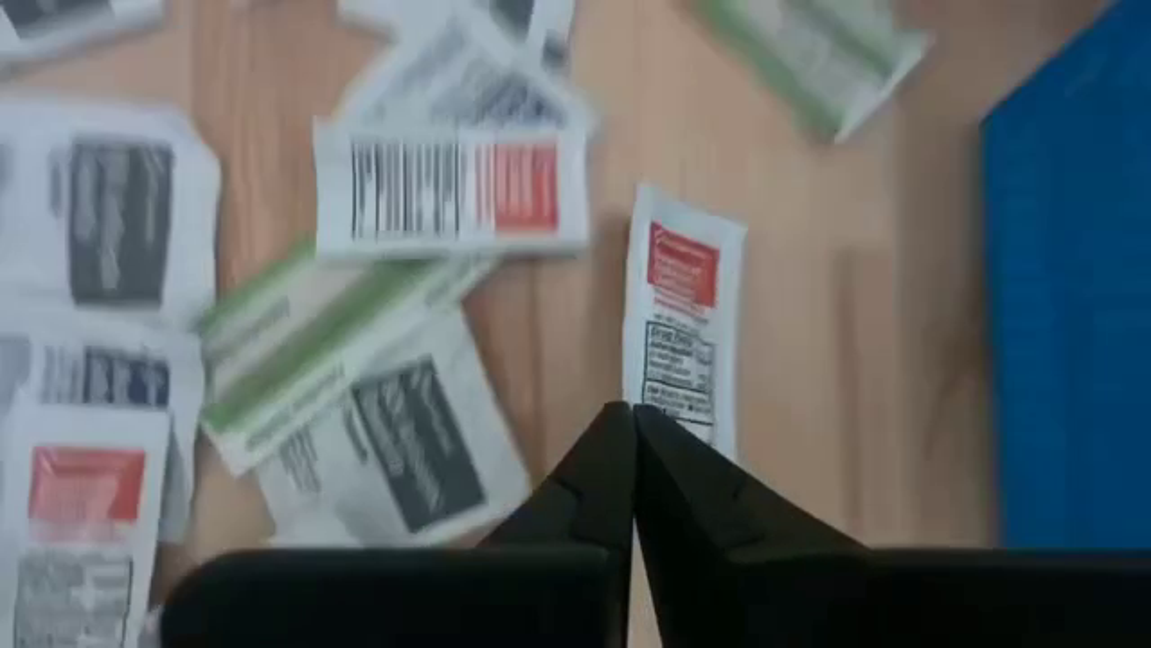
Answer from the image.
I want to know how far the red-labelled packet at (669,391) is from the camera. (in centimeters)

14cm

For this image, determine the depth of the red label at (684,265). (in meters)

0.15m

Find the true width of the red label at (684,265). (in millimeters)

18mm

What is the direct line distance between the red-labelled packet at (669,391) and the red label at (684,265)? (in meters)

0.03m

